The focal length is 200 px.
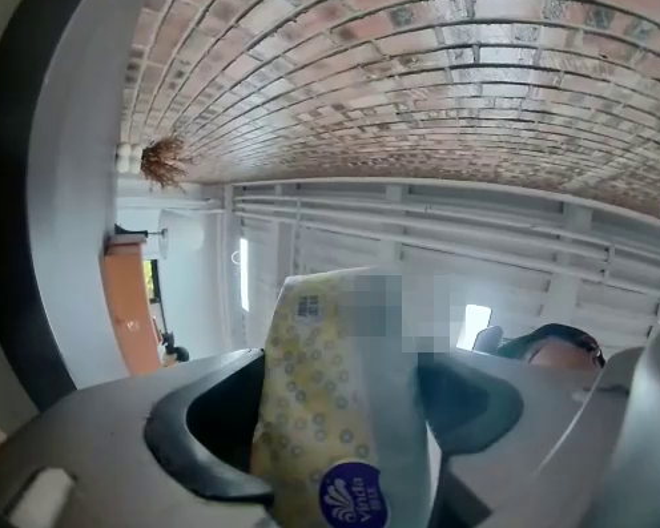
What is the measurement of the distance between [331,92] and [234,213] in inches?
132.63

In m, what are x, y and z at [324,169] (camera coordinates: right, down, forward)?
(-0.047, -0.739, 1.460)

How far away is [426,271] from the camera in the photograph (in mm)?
1978

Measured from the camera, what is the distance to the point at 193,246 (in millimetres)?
753

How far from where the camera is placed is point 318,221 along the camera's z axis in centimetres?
227.7

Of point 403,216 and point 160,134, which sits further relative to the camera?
point 403,216

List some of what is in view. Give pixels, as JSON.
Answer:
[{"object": "box", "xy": [328, 418]}]

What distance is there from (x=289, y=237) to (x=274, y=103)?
2425 mm

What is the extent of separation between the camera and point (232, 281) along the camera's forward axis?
11.741ft

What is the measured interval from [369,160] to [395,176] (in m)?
0.439

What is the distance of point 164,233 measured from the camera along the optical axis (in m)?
0.662

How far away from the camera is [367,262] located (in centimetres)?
234.4

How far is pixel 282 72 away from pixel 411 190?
1853 millimetres

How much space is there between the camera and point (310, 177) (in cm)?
192.2

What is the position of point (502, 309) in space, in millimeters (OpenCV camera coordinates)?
(1677, 483, 1611)

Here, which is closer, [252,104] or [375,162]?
[252,104]

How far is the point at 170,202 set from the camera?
2.801 meters

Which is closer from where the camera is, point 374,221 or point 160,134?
point 160,134
